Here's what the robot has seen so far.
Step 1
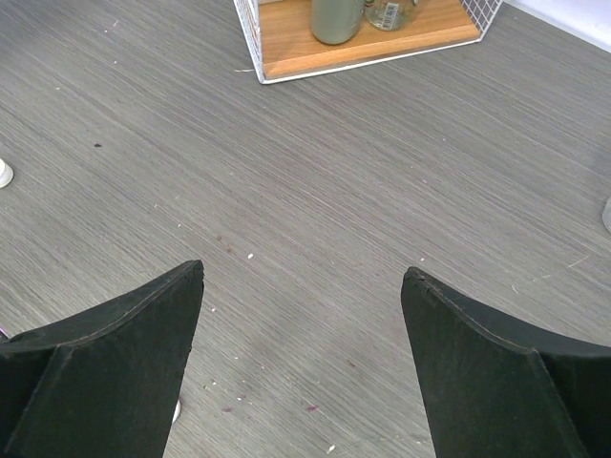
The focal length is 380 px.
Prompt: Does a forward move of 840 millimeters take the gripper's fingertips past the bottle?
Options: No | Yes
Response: Yes

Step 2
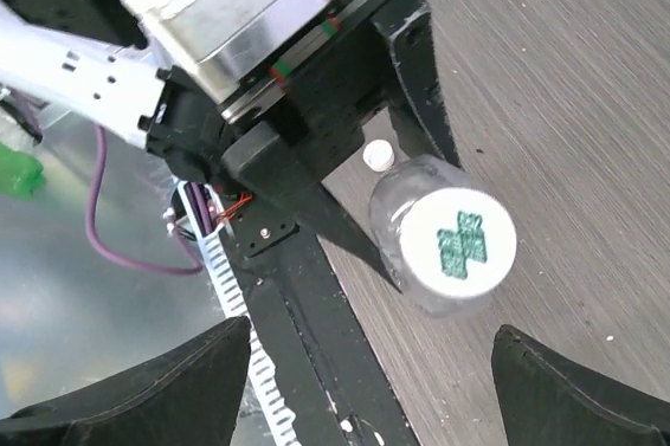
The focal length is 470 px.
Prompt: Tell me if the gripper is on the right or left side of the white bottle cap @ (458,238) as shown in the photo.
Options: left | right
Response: left

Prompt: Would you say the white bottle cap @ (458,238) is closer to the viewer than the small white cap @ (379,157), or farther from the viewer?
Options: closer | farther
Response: closer

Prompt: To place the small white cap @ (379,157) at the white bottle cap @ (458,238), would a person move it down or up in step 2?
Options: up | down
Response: down

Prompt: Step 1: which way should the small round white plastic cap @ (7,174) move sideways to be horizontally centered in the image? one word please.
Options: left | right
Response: right

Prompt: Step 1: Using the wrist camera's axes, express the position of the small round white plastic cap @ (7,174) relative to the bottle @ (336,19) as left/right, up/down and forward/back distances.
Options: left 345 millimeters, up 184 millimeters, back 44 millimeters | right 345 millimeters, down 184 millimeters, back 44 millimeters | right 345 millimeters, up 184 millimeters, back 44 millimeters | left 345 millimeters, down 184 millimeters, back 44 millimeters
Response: left 345 millimeters, down 184 millimeters, back 44 millimeters

